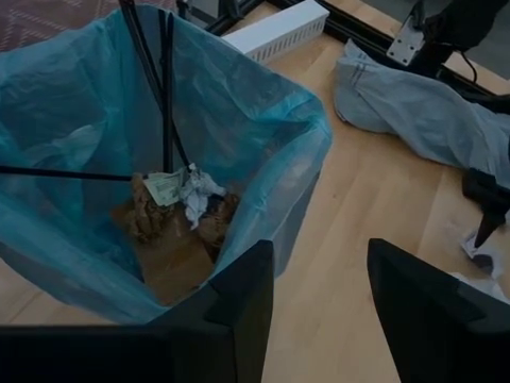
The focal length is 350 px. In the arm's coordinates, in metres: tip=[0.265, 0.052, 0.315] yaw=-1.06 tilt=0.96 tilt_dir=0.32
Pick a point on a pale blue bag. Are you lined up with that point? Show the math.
Pale blue bag: at (55, 111)
Where the gripper would land if lowered straight down: (227, 372)
Offset right in the picture ≈ -0.156 m
Offset up in the picture ≈ 0.140 m
Picture right, in the arm's axes = (cos(yaw), sin(yaw)) = (cos(-1.06), sin(-1.06)) = (0.489, -0.872)
Picture up, in the arm's axes = (-sin(yaw), cos(yaw)) = (0.872, 0.489)
Move = offset right × picture right + offset up × picture up = -0.156 × (0.489, -0.872) + 0.140 × (0.872, 0.489) = (0.046, 0.204) m
Goal = tip + move = (0.265, 0.052) + (0.046, 0.204) = (0.311, 0.256) m
Distance to move = √(0.046² + 0.204²) = 0.209 m
Lined up (within 0.02 m)? 0.209 ≥ 0.02, so no
